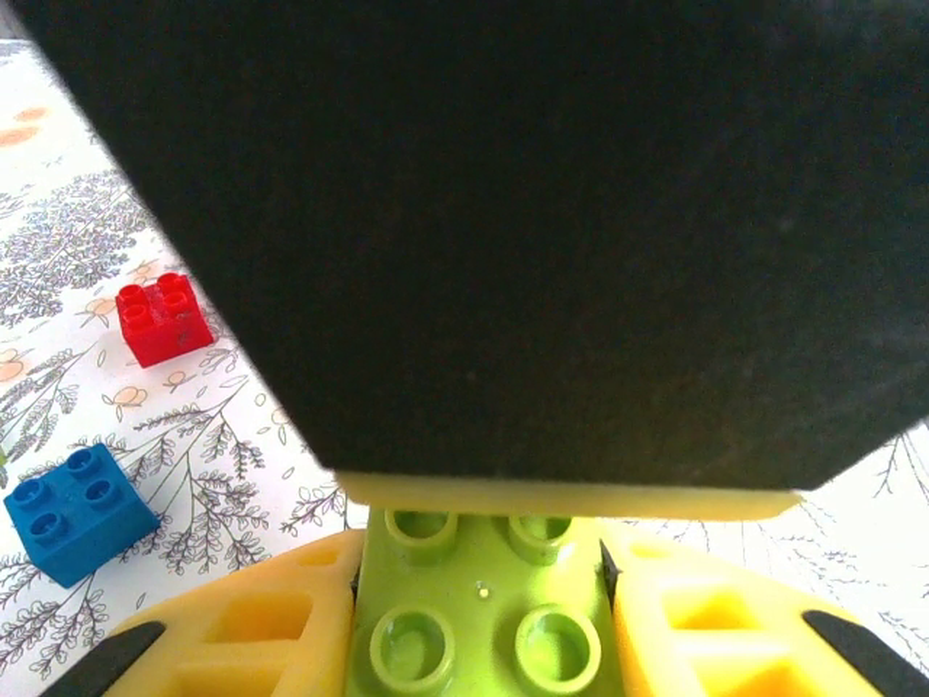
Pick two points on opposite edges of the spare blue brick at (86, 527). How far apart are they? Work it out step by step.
Actual span: about 3.6 cm
Endpoints: (48, 471), (108, 560)
Span in pixels = sqrt((108 - 48)^2 + (560 - 471)^2) = 107 px
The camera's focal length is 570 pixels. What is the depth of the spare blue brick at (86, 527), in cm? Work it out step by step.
Distance from the camera = focal length * actual span / span in pixels = 570 * 3.6 / 107 = 19.2 cm
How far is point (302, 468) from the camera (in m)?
0.207
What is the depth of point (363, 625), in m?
0.064
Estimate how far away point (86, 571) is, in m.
0.179
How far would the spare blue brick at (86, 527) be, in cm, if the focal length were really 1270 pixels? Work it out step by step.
Distance from the camera = focal length * actual span / span in pixels = 1270 * 3.6 / 107 = 42.7 cm
